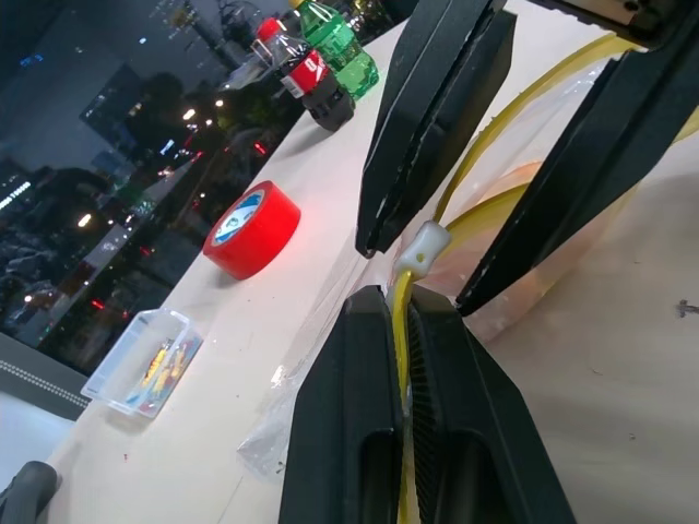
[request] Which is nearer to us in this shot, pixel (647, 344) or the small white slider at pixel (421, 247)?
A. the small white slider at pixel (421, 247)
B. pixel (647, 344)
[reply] A
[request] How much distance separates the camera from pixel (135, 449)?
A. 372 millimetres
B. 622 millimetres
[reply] A
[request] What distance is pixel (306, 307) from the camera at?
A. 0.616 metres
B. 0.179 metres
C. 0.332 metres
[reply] C
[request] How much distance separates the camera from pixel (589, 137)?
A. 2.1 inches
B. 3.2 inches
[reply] B
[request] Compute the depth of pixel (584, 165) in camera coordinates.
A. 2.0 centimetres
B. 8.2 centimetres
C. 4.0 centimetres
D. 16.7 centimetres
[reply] B
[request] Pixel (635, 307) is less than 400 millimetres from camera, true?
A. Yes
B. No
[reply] A
